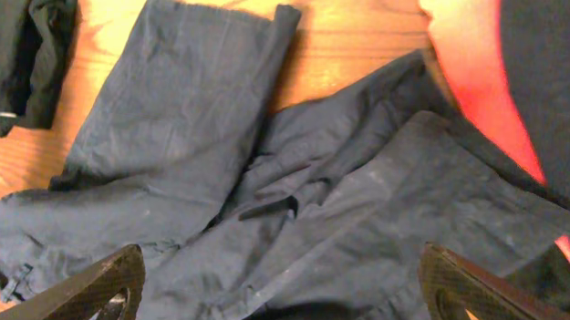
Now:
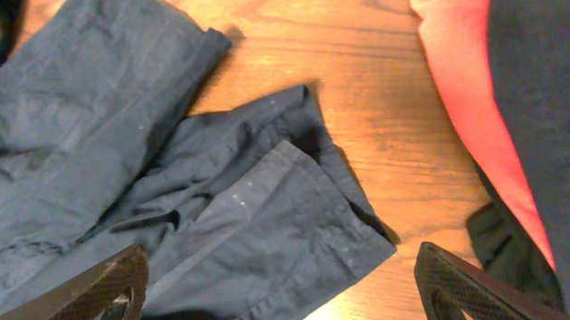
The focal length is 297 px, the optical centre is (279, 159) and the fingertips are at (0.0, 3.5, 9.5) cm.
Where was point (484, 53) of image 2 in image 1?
[496, 47]
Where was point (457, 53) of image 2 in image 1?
[467, 48]
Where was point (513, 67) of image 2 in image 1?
[528, 59]
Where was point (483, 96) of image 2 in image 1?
[498, 90]
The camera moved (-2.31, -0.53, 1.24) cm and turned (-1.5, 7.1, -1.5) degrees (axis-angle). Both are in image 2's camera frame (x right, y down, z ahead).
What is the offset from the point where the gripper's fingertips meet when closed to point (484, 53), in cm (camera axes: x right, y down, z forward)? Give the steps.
Match in image 1: (496, 47)
Lens distortion: small
With the camera's turn undone = (496, 47) rotated by (1.5, -7.1, 1.5) degrees = (448, 52)
Shift in x = 448 - 484 = -36 px
Pixels from centre = 448 - 279 = 169 px
Depth = (focal length · move right - pixels from centre · move ahead) / shift = (297 · (-2.31) - 169 · 1.24) / (-36) = (-686.07 - 209.56) / (-36) = -895.63 / (-36) = 24.9 cm
Right of the camera ≈ 17.5 cm
Down from the camera ≈ -9.0 cm
Offset = (right, down, depth) - fingertips = (17.5, -9.0, 24.9) - (0.0, 3.5, 9.5) = (17.5, -12.5, 15.4) cm
If I closed now, would that point be between the fingertips? no
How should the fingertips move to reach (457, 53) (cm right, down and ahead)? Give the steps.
Match in image 1: (467, 48)
Lens distortion: small
With the camera's turn undone = (467, 48) rotated by (1.5, -7.1, 1.5) degrees = (423, 51)
Shift in x = 423 - 457 = -34 px
Pixels from centre = 423 - 279 = 144 px
Depth = (focal length · move right - pixels from centre · move ahead) / shift = (297 · (-2.31) - 144 · 1.24) / (-34) = (-686.07 - 178.56) / (-34) = -864.63 / (-34) = 25.4 cm
Right of the camera ≈ 15.4 cm
Down from the camera ≈ -9.2 cm
Offset = (right, down, depth) - fingertips = (15.4, -9.2, 25.4) - (0.0, 3.5, 9.5) = (15.4, -12.7, 15.9) cm
If I closed now, would that point be between the fingertips? no
